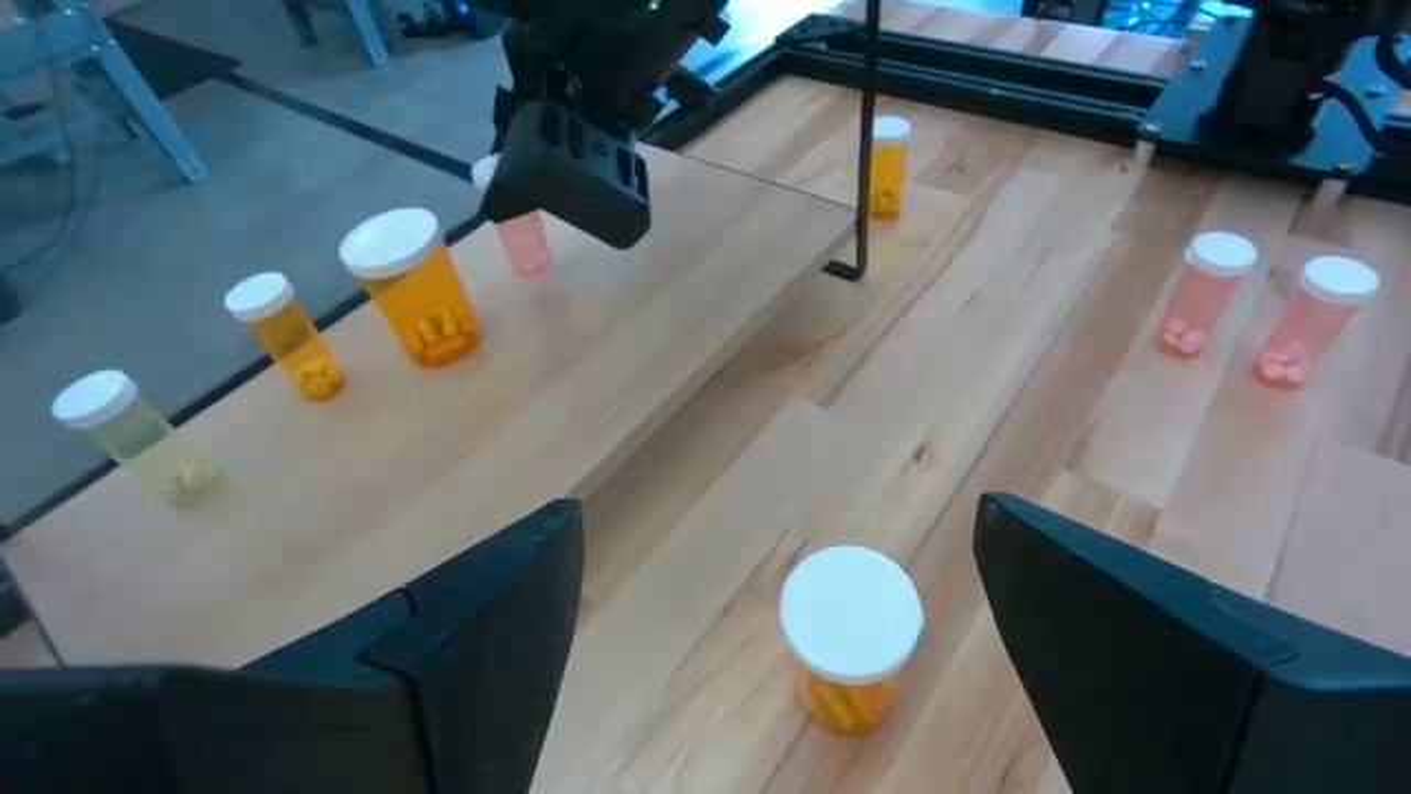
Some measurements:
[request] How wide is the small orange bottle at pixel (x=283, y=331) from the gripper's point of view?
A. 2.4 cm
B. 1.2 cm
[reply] A
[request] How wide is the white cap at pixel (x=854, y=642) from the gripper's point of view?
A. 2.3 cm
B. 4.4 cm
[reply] B
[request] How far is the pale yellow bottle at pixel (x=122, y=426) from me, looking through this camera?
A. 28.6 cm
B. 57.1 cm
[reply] A
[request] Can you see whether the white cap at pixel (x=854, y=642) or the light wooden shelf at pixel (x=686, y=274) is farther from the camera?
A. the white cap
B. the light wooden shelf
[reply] B
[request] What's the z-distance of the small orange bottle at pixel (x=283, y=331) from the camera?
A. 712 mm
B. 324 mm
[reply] B
